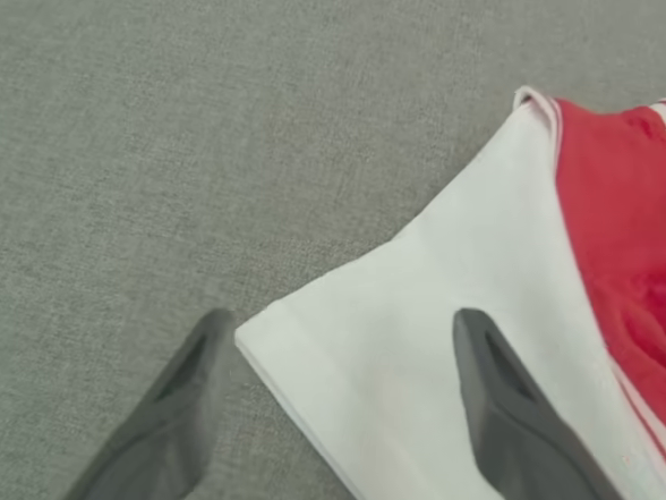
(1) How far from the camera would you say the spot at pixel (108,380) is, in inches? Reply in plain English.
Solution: In this image, the depth of the spot at pixel (108,380) is roughly 5.8 inches.
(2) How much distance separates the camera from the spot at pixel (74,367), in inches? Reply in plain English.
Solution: In camera coordinates, the spot at pixel (74,367) has a depth of 5.9 inches.
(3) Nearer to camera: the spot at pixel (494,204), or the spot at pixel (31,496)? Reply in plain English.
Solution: In the comparison between the spot at pixel (494,204) and the spot at pixel (31,496), the closer to the camera is the spot at pixel (31,496).
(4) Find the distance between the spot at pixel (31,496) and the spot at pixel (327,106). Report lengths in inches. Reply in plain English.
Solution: Measured point to point, the spot at pixel (31,496) and the spot at pixel (327,106) are 6.0 inches apart.
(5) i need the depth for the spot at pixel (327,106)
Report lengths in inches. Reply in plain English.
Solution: The z-distance from the camera to the spot at pixel (327,106) is 8.0 inches.
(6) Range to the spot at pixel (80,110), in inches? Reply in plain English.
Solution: From where the picture was taken, the spot at pixel (80,110) is about 7.7 inches away.
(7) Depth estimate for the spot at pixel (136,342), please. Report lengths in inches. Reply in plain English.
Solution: The camera's distance to the spot at pixel (136,342) comes out to 6.0 inches.
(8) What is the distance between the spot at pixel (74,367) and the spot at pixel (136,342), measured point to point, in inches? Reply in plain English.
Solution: The actual distance between the spot at pixel (74,367) and the spot at pixel (136,342) is close to 0.7 inches.
